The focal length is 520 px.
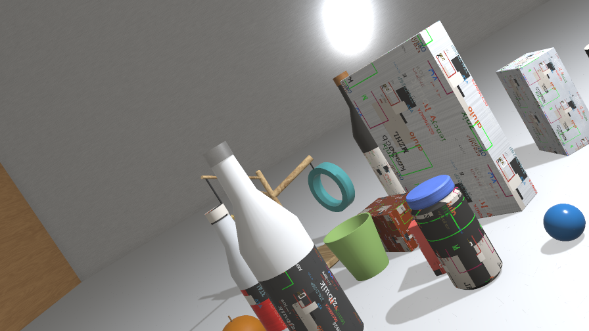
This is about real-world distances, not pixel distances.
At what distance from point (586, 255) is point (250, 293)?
41.2 cm

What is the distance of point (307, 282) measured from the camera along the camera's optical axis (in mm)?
557

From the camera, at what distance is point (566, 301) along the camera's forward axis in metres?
0.496

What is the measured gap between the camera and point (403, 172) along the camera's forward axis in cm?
86.3

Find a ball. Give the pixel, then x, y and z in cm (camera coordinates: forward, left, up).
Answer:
(564, 222), at (57.3, -29.7, -6.3)

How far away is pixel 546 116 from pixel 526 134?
250 mm

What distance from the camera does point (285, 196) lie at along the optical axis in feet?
7.063

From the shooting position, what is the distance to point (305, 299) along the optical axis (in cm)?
55.6

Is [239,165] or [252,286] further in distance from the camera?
[252,286]

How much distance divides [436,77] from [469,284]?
28.7cm

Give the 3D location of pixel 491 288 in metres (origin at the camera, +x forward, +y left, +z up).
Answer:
(0.594, -0.225, -0.141)

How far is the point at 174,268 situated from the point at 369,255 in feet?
4.650

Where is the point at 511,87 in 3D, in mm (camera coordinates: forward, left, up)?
(885, -368, 132)

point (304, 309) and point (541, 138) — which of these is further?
point (541, 138)

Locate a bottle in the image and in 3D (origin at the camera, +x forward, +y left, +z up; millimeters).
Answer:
(282, 255), at (551, 12, -95)

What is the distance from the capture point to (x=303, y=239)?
568 mm

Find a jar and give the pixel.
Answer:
(454,233)

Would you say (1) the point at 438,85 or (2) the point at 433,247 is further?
(1) the point at 438,85

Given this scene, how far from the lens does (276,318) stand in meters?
0.717

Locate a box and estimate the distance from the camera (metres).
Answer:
[438, 123], 0.762 metres

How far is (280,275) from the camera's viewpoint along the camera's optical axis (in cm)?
55.3
